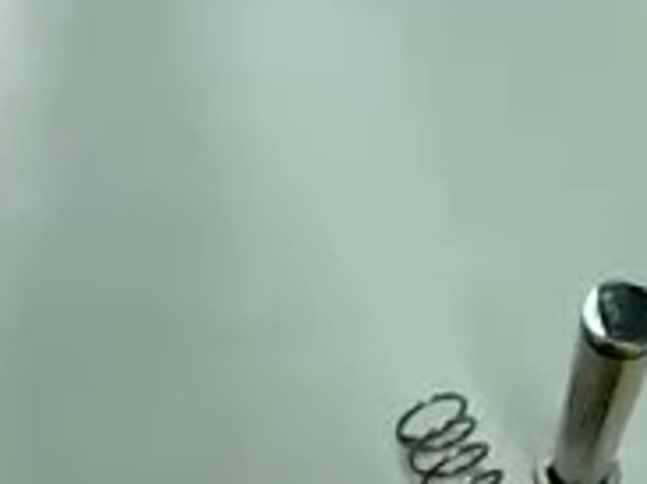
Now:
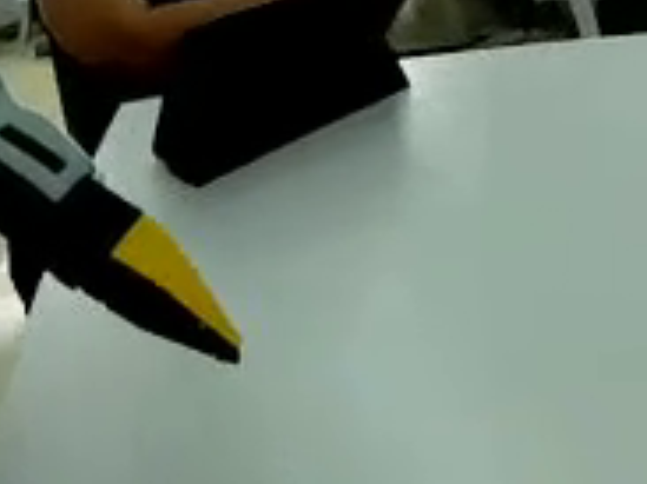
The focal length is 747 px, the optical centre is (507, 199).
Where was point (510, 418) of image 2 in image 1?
[496, 29]
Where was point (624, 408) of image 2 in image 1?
[631, 21]
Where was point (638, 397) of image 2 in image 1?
[645, 13]
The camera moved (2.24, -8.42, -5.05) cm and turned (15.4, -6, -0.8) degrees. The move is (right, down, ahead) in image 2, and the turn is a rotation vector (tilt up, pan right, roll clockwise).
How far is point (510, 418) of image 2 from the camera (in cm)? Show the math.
Match in image 1: (496, 29)
Lens distortion: too large to triangulate
Depth by eye ~ 31.4 cm
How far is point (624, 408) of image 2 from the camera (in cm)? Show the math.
Match in image 1: (631, 21)
Lens distortion: too large to triangulate
Depth by eye ~ 31.7 cm
